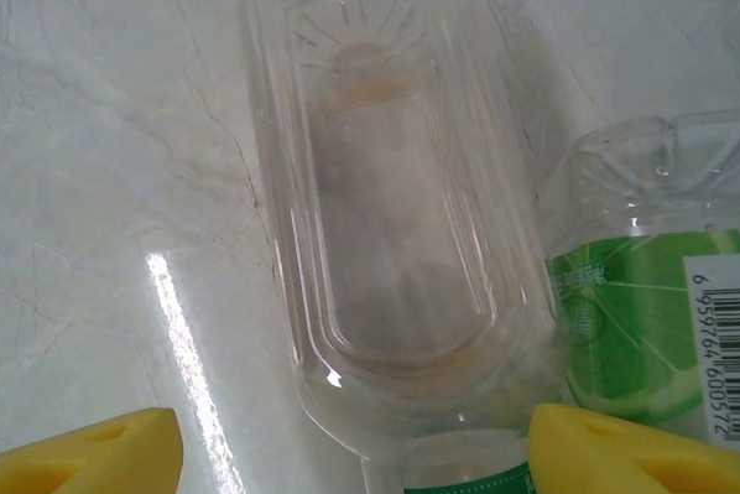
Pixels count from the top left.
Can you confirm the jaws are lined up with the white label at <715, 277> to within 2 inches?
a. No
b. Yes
a
